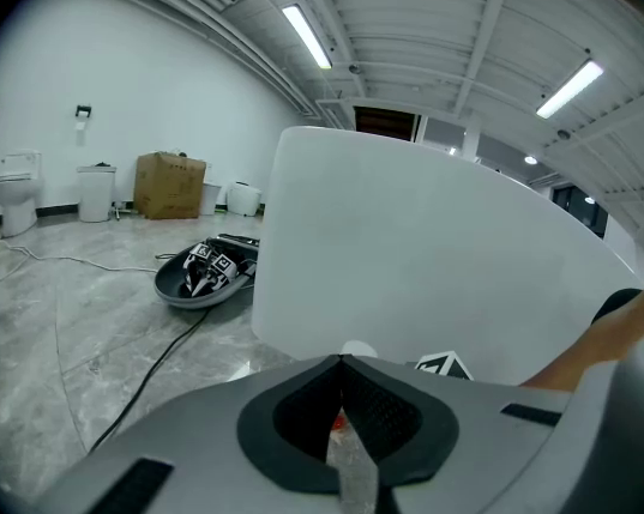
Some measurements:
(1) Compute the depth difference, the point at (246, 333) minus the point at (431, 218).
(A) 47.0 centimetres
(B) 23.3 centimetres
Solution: B
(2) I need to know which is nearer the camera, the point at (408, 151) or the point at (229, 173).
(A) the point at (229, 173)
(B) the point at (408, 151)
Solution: B
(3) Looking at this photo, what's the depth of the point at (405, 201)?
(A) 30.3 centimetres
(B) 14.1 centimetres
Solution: A
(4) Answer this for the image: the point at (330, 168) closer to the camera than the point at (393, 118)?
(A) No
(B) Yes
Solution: B
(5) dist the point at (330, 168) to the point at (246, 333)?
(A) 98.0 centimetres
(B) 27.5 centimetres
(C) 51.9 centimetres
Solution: C
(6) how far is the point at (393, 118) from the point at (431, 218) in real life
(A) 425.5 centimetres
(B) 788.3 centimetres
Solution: A
